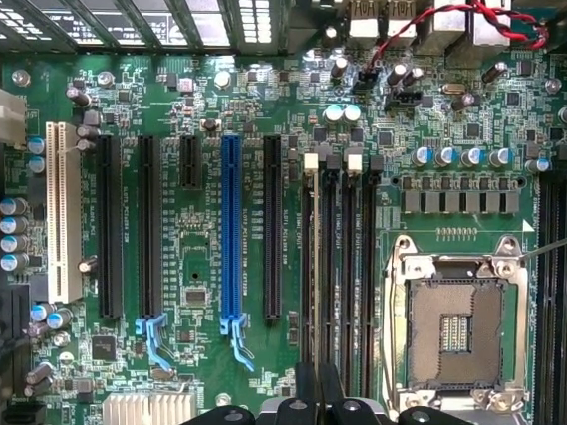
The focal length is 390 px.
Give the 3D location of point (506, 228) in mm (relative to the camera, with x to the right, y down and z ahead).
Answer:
(118, 8, 205)

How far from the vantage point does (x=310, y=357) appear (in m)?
0.202

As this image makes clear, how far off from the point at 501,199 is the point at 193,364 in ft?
0.592

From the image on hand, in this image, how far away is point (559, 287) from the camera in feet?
0.670

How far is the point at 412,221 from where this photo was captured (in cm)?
20.4

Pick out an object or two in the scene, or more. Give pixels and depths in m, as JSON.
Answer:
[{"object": "open processor socket", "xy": [455, 333], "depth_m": 0.203}, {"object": "finned silver heatsink", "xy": [148, 422], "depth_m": 0.195}, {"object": "green motherboard", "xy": [201, 233], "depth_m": 0.203}]

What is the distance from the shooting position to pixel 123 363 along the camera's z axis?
201 mm

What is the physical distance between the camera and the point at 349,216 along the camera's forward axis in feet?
0.663

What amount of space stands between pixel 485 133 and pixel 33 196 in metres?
0.235

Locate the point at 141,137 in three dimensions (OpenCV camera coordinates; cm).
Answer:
(-7.0, -3.7, 19.5)

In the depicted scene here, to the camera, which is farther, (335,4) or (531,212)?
(531,212)

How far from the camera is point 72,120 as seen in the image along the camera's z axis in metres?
0.201

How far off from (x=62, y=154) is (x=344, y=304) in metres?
0.156

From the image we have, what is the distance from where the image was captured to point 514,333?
0.204 meters

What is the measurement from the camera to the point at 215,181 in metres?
0.203

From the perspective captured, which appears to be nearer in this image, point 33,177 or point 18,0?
point 18,0

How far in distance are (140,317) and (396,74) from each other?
175 mm
